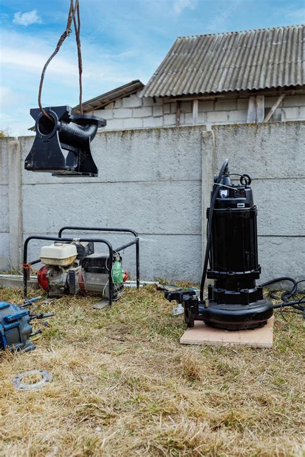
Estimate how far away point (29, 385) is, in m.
2.252
